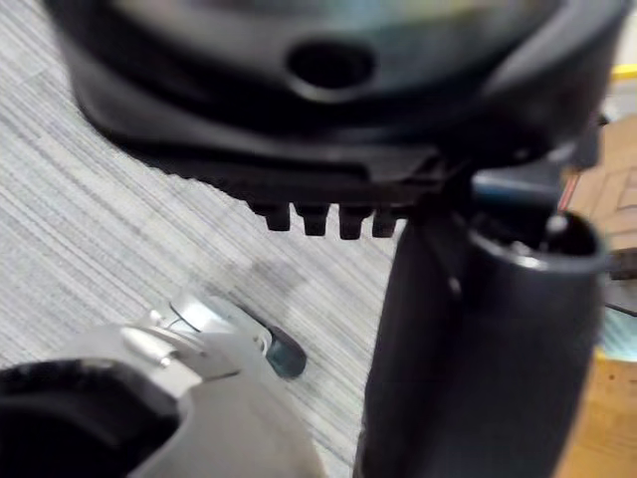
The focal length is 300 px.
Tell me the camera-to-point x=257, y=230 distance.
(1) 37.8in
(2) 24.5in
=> 2
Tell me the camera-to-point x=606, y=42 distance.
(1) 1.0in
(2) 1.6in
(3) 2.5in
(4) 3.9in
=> 2
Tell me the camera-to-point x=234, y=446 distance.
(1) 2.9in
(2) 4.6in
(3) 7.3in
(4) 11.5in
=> 1
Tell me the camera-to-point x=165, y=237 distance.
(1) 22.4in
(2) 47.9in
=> 1
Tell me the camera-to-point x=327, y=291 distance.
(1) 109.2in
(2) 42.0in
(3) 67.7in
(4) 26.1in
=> 4
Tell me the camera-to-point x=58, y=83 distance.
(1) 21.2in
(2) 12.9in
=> 1
